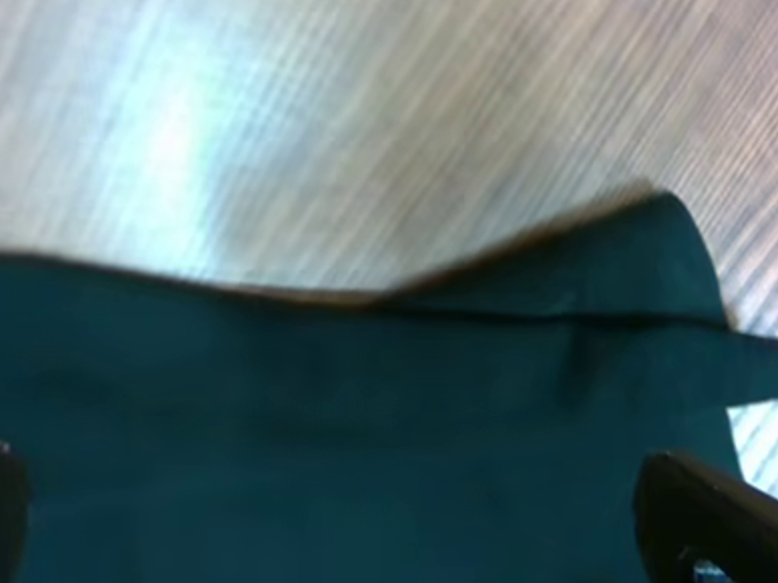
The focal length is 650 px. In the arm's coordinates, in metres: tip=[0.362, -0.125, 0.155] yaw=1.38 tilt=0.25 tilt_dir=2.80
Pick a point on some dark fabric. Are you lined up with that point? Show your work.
Dark fabric: at (292, 455)
Spot straight below the gripper: (316, 255)
Gap right in the picture ≈ -0.010 m
Gap up in the picture ≈ -0.083 m
Picture right, in the arm's axes = (cos(yaw), sin(yaw)) = (cos(1.38), sin(1.38)) = (0.190, 0.982)
Picture up, in the arm's axes = (-sin(yaw), cos(yaw)) = (-0.982, 0.190)
Move = gap right · picture right + gap up · picture up = -0.010 · (0.190, 0.982) + (-0.083) · (-0.982, 0.190) = (0.080, -0.026) m
Target = tip + move = (0.362, -0.125) + (0.080, -0.026) = (0.442, -0.151) m
Distance to move = √(0.080² + (-0.026)²) = 0.084 m
Lined up (within 0.02 m)? 0.084 ≥ 0.02, so no
